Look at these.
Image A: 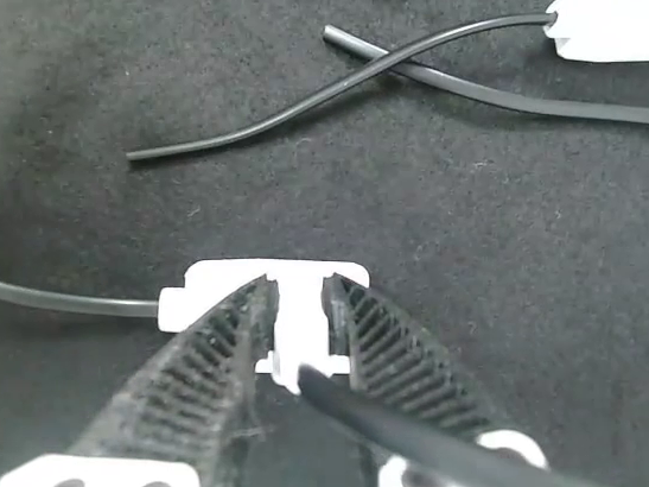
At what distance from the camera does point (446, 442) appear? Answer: 7.9 cm
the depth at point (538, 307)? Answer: 16.9 cm
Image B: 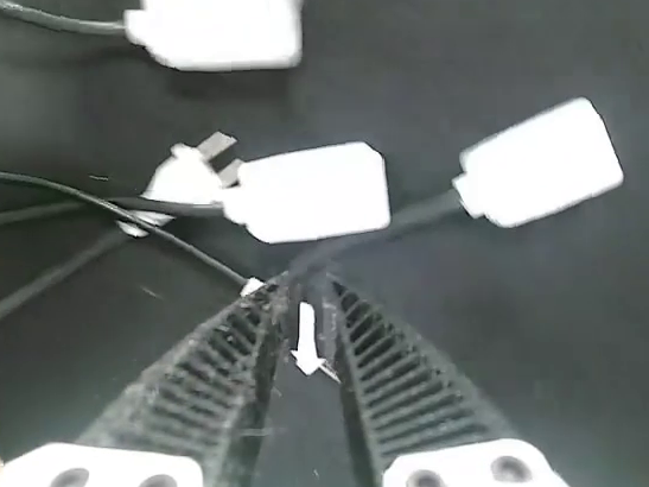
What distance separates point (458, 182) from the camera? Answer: 20.2 cm
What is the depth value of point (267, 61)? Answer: 19.9 cm
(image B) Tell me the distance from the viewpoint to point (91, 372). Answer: 21.7 cm
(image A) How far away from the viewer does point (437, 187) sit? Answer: 16.6 cm
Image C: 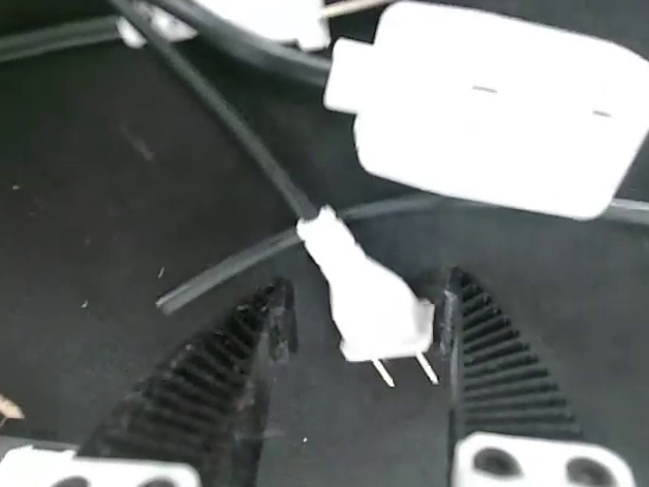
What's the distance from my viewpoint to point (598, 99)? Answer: 9.3 cm
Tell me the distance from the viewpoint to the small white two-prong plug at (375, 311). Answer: 13.1 cm
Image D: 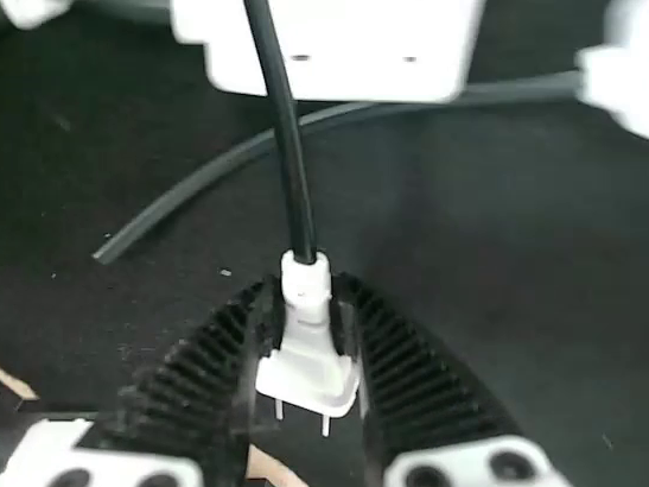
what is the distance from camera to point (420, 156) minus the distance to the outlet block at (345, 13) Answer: 3.3 cm
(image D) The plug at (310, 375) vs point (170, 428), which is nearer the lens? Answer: point (170, 428)
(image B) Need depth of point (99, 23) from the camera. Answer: 20.4 cm
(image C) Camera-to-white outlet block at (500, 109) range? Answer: 9.5 cm
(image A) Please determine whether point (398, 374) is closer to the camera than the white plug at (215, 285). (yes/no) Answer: yes
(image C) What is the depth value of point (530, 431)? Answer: 8.3 cm
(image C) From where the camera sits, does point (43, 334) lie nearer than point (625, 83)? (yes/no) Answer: no
